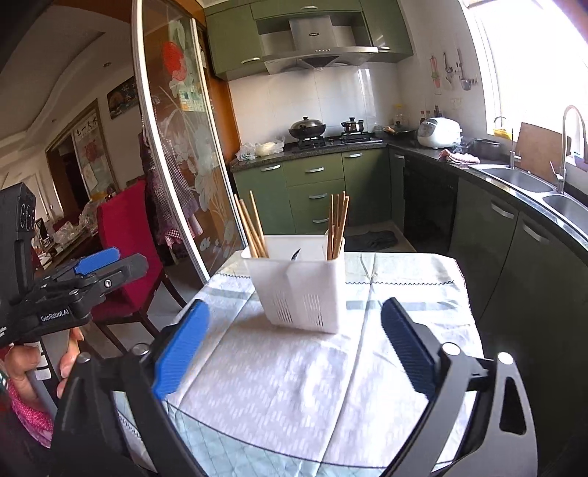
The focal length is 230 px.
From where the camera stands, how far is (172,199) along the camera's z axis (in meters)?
0.863

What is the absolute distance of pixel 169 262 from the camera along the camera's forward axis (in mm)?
2154

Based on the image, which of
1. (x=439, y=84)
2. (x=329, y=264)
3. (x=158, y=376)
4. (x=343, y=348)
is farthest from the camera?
(x=439, y=84)

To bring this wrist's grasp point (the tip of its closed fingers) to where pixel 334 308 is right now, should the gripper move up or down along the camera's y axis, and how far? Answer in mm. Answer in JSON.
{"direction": "down", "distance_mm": 58}

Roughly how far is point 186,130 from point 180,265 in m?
1.455

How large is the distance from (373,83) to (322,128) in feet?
2.796

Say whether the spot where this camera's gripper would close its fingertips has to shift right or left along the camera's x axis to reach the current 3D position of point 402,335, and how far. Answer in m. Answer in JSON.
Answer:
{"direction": "right", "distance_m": 0.049}

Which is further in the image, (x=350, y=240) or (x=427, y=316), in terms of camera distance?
(x=350, y=240)

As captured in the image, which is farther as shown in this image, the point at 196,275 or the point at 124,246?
the point at 196,275

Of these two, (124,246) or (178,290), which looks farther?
(178,290)

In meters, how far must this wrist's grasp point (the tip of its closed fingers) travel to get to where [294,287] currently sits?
0.187

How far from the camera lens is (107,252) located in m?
0.191

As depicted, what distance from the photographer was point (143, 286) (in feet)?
3.375

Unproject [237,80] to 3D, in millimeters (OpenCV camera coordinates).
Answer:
(-537, -1584, 1760)

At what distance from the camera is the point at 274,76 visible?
174.8 cm

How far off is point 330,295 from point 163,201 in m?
1.161

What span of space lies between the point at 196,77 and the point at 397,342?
1.746 metres

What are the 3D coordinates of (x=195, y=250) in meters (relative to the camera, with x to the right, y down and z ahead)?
(-0.461, 0.039, 1.019)

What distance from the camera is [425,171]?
1108 millimetres

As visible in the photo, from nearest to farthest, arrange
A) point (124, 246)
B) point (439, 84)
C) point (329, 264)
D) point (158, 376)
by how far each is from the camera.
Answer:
point (158, 376), point (329, 264), point (124, 246), point (439, 84)

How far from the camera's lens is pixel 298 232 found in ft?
6.543

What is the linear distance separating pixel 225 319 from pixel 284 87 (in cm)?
214.6

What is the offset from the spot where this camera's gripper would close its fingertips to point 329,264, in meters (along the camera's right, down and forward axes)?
(0.044, -0.010, 0.143)

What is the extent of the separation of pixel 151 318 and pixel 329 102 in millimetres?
2471

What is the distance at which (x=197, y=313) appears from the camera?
0.343ft

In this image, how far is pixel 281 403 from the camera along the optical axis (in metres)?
0.259

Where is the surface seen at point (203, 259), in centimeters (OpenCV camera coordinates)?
(-45.9, 9.1, 110.6)
